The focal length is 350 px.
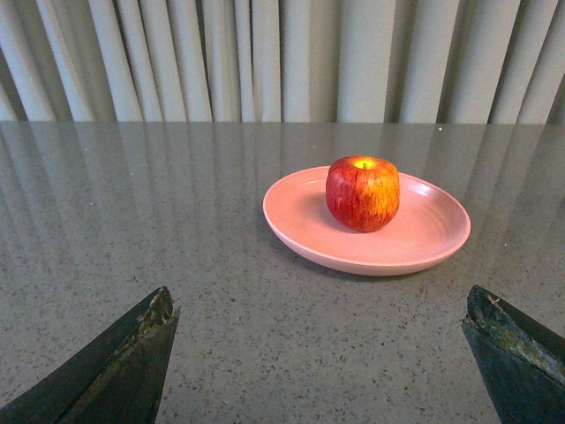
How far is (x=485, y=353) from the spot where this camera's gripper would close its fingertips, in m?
0.047

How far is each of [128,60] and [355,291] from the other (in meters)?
0.628

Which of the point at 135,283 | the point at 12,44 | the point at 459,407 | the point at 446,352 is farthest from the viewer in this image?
the point at 12,44

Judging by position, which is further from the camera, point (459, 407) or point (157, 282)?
point (157, 282)

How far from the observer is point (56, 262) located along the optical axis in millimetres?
305

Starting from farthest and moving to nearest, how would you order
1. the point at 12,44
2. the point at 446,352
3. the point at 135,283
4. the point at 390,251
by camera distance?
the point at 12,44, the point at 390,251, the point at 135,283, the point at 446,352

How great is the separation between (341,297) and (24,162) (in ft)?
1.665

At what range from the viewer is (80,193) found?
16.74 inches

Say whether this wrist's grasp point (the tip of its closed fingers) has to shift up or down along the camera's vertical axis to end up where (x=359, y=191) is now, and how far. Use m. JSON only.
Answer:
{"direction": "up", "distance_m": 0.044}

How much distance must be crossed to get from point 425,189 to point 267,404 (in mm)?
289

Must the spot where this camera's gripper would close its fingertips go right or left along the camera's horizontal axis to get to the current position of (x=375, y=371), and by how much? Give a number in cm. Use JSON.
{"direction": "right", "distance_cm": 4.8}

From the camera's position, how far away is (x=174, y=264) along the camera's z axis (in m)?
0.304

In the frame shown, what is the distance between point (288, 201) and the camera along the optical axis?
14.93 inches

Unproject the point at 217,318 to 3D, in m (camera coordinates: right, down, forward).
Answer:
(-0.046, 0.072, 0.250)

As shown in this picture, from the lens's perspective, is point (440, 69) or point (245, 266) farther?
point (440, 69)

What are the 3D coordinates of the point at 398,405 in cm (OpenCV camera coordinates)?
(6.4, 10.4, 19.4)

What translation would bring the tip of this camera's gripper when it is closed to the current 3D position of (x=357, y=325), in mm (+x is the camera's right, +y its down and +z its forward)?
(43, 54, 143)

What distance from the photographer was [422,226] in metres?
0.349

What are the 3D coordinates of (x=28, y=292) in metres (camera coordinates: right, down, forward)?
(-0.197, 0.059, 0.271)

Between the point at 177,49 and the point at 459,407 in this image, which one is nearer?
the point at 459,407

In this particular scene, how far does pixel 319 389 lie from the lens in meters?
0.202

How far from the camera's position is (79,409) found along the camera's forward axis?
6.1cm

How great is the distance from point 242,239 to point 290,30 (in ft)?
1.511

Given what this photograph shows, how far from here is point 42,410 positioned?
59 mm

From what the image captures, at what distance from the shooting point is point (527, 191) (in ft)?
1.464

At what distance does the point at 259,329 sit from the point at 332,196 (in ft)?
0.474

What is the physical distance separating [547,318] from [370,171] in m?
0.172
